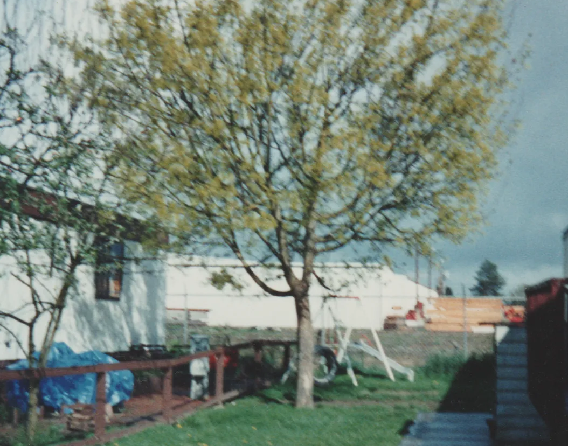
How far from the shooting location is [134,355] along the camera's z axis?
1679 centimetres

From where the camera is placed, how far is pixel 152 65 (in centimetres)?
1251

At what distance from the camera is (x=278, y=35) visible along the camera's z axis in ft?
38.2

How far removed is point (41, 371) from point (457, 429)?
21.3 ft

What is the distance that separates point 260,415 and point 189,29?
5994 mm

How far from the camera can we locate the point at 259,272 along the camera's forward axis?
1467 centimetres

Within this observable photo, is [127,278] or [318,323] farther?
[318,323]

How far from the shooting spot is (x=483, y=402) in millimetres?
14619

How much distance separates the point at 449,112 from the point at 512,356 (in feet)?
13.2

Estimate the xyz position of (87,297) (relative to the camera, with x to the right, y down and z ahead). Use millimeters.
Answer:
(-3931, 1493, 15855)

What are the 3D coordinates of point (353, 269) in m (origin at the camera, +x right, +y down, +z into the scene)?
(1.24, 0.83, 14.19)

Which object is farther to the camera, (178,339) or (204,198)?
(178,339)

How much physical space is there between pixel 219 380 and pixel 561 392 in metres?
7.23

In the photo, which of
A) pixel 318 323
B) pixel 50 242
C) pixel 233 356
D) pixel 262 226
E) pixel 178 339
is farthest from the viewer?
pixel 318 323

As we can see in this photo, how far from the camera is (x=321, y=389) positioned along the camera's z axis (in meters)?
16.4

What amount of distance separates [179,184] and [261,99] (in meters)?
1.80

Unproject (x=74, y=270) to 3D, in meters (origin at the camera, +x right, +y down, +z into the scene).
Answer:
(-2.47, 0.55, 9.32)

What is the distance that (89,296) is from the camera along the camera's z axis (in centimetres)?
1593

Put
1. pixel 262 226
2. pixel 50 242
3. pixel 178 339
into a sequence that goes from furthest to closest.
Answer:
1. pixel 178 339
2. pixel 262 226
3. pixel 50 242

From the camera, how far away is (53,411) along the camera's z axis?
1210 cm

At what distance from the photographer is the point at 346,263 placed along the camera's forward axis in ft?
45.1

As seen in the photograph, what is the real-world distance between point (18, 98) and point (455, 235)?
7701mm

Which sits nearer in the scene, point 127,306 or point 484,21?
point 484,21
